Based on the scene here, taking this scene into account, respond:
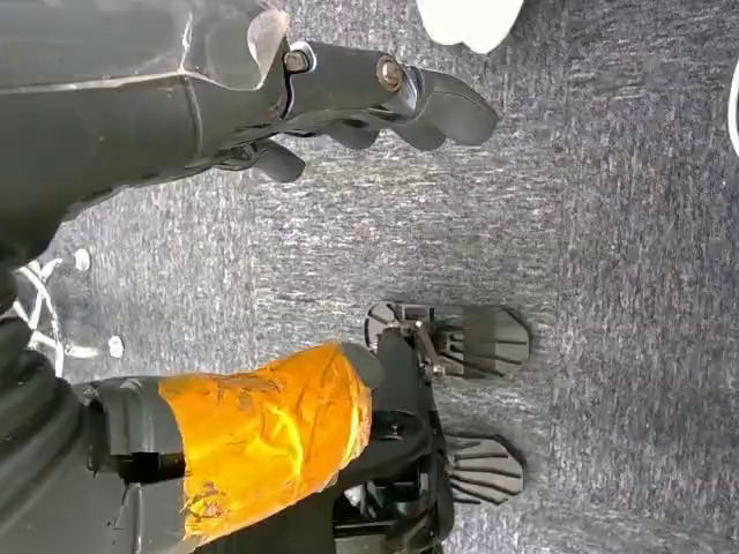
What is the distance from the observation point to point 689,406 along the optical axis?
0.55m

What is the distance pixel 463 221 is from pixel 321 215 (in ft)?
0.73

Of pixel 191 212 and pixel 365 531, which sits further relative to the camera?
pixel 191 212

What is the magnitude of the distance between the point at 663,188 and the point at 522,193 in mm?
151

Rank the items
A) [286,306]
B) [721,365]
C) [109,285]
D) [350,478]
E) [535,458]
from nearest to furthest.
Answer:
[350,478]
[721,365]
[535,458]
[286,306]
[109,285]

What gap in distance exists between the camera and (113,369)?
3.427 feet

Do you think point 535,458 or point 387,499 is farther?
point 535,458

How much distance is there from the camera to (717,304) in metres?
0.52

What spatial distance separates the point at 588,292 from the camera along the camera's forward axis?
0.58 m

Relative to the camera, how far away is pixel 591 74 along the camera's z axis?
55.5cm

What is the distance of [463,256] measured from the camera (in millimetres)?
652

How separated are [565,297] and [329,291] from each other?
0.34 metres

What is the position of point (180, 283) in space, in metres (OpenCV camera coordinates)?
(-0.351, 0.012, 0.919)

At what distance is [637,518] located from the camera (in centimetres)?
58.4

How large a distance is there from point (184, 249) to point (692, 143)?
78.9 centimetres

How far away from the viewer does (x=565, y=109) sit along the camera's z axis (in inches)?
22.58

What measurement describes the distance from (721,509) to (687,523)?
39 mm

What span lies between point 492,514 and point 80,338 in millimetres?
931

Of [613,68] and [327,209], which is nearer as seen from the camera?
[613,68]

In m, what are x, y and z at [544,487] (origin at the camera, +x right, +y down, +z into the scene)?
(0.226, 0.272, 0.633)

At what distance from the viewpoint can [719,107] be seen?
1.652ft

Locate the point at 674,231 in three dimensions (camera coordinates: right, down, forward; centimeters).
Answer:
(33.1, -4.9, 53.4)

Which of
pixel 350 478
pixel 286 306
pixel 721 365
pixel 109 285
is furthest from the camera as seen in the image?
pixel 109 285
